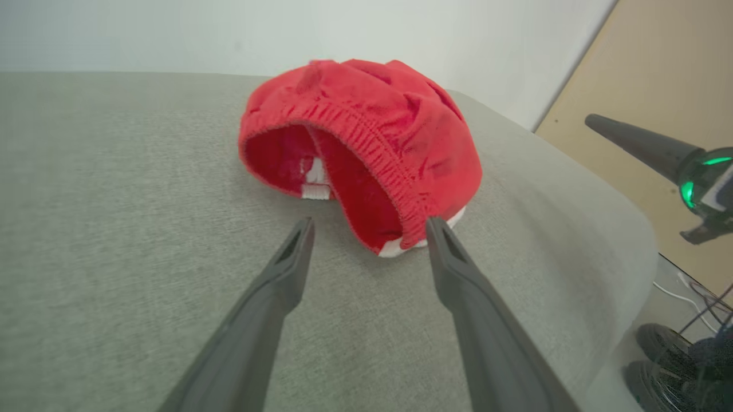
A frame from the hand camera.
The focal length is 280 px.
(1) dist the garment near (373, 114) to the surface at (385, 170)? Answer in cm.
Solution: 3 cm
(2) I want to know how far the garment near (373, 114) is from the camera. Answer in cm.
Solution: 14 cm
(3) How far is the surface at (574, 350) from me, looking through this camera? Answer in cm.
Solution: 18 cm
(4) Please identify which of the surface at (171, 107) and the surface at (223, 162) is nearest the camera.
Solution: the surface at (223, 162)
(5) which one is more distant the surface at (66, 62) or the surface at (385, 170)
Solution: the surface at (66, 62)
